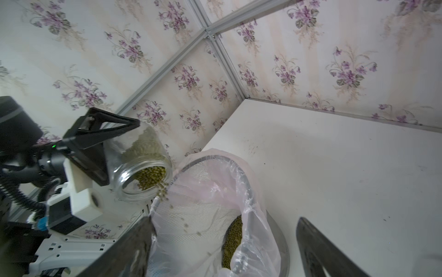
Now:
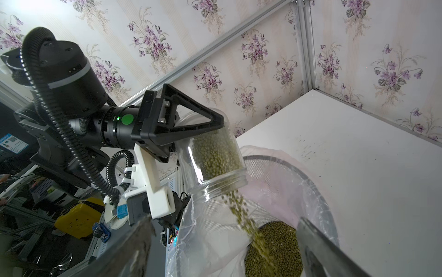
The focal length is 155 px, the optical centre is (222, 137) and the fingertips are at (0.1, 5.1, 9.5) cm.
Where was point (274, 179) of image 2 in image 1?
[217, 174]
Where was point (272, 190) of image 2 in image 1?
[221, 186]
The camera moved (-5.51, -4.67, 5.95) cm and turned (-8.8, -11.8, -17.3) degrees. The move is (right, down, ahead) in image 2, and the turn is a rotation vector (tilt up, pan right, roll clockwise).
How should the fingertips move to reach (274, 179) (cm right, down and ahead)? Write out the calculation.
In image 1: (217, 174)
Lens distortion: small
Without the rotation = (217, 174) rotated by (8.8, 11.8, 17.3) degrees = (241, 152)
Disparity in x = 241 − 274 = -33 px
Pixels from centre = 241 − 222 = 19 px
Depth = (focal length × move right − pixels from centre × move ahead) / disparity = (155 × (-5.51) − 19 × 5.95) / (-33) = (-854.05 − 113.05) / (-33) = -967.1 / (-33) = 29.3 cm
Right of the camera ≈ 9.9 cm
Down from the camera ≈ 7.4 cm
From the fingertips = (right, down, depth) − fingertips = (9.9, 7.4, 29.3) − (0.1, 5.1, 9.5) = (9.8, 2.3, 19.8) cm
Between the fingers? no
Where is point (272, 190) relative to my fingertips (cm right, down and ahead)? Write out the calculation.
In image 1: (221, 186)
Lens distortion: small
Without the rotation = (221, 186) rotated by (8.8, 11.8, 17.3) degrees = (242, 164)
Disparity in x = 242 − 272 = -30 px
Pixels from centre = 242 − 222 = 20 px
Depth = (focal length × move right − pixels from centre × move ahead) / disparity = (155 × (-5.51) − 20 × 5.95) / (-30) = (-854.05 − 119) / (-30) = -973.05 / (-30) = 32.4 cm
Right of the camera ≈ 10.4 cm
Down from the camera ≈ 10.3 cm
From the fingertips = (right, down, depth) − fingertips = (10.4, 10.3, 32.4) − (0.1, 5.1, 9.5) = (10.3, 5.2, 22.9) cm
Between the fingers? no
